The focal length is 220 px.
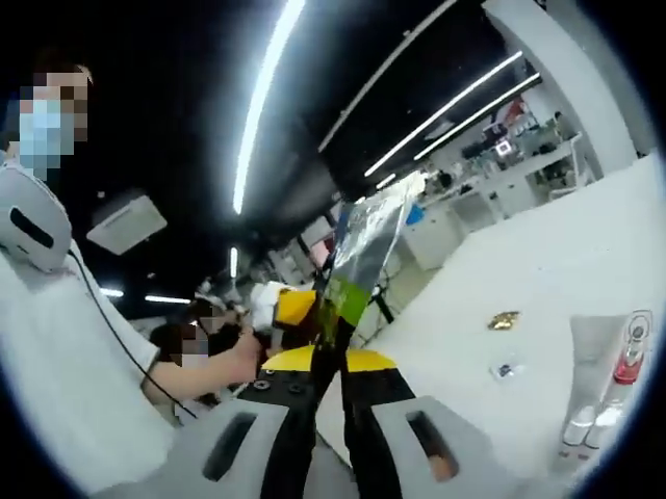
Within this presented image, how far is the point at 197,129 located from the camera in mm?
1779

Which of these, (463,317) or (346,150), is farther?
(346,150)

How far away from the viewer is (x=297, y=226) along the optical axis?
839 millimetres

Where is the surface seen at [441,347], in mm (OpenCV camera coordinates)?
(261, 227, 429)

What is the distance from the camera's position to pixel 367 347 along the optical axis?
0.646 metres

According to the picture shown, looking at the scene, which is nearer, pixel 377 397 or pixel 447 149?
pixel 377 397

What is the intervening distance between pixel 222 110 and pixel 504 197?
3.046 m

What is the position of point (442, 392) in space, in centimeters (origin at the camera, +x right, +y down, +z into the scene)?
(20.8, 26.1, 30.3)

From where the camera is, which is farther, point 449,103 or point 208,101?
point 449,103

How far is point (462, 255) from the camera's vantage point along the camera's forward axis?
872 mm

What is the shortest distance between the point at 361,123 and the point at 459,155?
7.743 ft

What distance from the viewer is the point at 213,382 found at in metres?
0.277

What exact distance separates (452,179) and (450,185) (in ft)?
0.502

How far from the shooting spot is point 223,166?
7.976ft

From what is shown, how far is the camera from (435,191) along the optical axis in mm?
4560

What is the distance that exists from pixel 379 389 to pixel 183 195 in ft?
10.649

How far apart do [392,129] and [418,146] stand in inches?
40.67

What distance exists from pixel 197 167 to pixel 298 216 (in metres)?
2.274

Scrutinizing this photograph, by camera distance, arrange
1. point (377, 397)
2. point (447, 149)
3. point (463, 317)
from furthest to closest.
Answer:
point (447, 149), point (463, 317), point (377, 397)

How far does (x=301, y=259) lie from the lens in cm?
520.5

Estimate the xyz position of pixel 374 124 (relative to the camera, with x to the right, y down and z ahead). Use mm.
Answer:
(828, -2350, 3550)

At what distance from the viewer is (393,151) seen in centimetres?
443.6

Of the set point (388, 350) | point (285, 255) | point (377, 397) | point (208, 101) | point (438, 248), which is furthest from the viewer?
point (285, 255)
